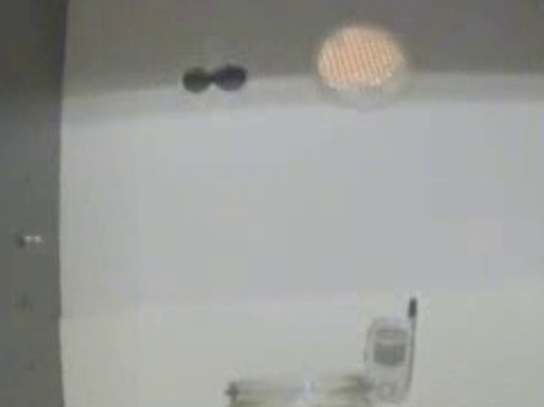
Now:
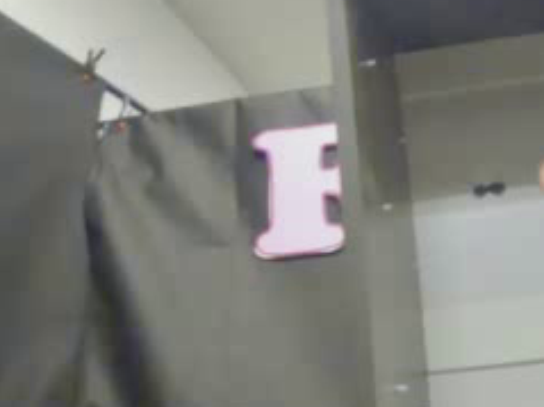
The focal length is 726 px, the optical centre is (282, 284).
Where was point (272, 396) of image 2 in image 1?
hidden
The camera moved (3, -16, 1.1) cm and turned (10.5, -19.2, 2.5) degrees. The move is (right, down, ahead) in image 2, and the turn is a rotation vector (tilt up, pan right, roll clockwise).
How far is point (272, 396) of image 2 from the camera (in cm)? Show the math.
Match in image 1: hidden, so can't triangulate
Depth by eye ≈ 120.0 cm
